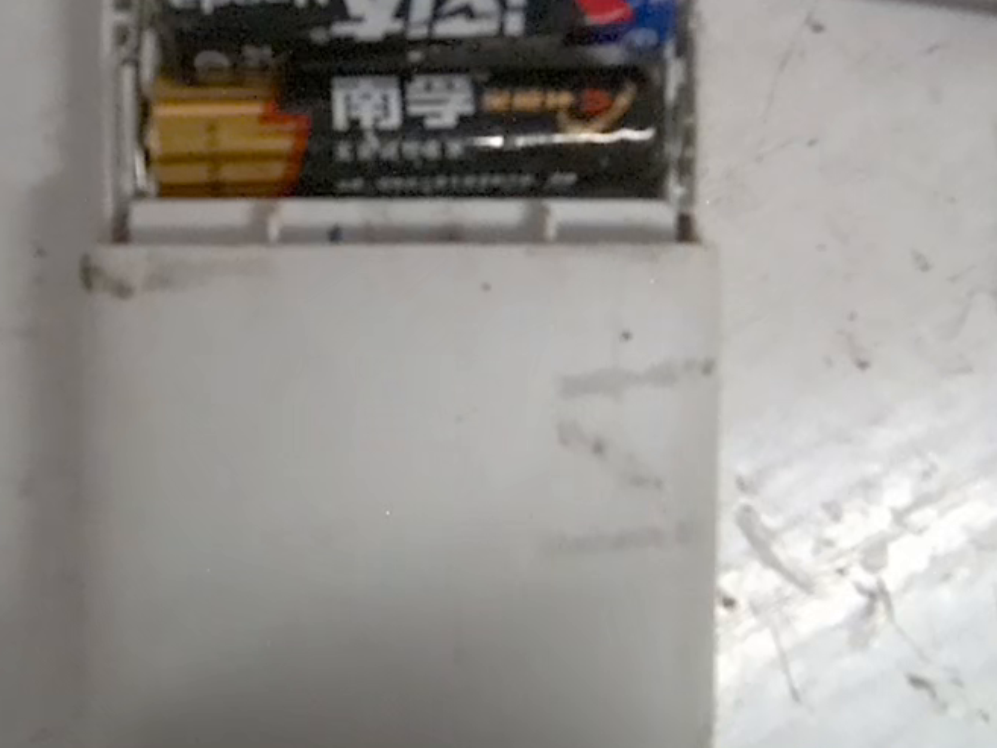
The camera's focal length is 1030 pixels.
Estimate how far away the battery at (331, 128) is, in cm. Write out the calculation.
Physical span ≈ 4.4 cm
Endpoints: (146, 128), (666, 128)
Apparent span = 666 − 146 = 520 px
Depth = focal length × physical span ÷ apparent span = 1030 × 4.4 ÷ 520 = 8.7 cm
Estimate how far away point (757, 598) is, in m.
0.10
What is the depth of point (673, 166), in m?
0.09
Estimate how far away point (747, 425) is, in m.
0.10
